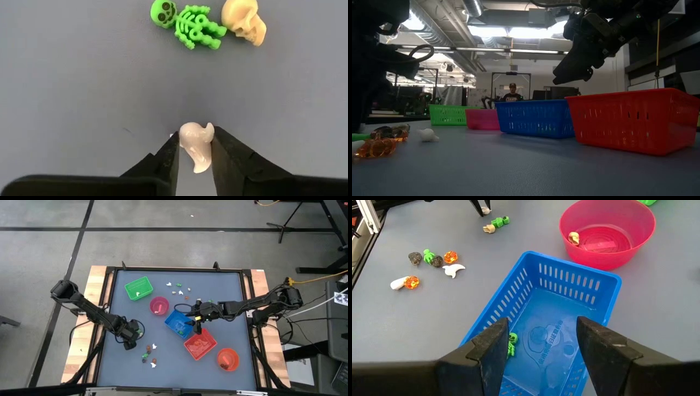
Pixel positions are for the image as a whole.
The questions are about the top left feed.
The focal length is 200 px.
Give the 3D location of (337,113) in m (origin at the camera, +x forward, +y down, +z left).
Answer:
(0.111, 0.008, -0.089)

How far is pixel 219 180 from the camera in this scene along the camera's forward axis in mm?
78

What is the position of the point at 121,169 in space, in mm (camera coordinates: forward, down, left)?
(117, 42, 31)

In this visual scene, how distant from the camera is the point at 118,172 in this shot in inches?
4.64

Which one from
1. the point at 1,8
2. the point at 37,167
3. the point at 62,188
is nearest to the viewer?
the point at 62,188

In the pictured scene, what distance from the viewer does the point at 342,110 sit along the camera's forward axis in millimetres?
110

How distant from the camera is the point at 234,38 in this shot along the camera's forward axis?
10.1cm

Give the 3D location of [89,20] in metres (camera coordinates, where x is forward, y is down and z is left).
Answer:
(0.098, -0.038, 0.042)

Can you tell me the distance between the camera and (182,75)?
0.344 ft

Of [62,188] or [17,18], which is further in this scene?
[17,18]

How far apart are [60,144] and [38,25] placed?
0.212ft

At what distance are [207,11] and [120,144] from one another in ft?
0.271

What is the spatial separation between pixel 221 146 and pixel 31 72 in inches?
4.03

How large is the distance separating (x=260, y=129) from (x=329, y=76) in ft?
0.144

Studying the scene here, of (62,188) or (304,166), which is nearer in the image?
(62,188)

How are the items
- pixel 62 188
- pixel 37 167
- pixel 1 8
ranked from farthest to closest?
pixel 37 167, pixel 1 8, pixel 62 188

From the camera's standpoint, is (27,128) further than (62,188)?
Yes

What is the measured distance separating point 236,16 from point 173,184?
72 mm

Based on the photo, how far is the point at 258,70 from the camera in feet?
0.344

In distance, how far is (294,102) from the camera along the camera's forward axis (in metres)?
0.109

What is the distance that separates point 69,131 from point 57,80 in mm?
29

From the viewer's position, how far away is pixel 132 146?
0.374 ft

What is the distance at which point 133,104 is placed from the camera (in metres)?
0.108
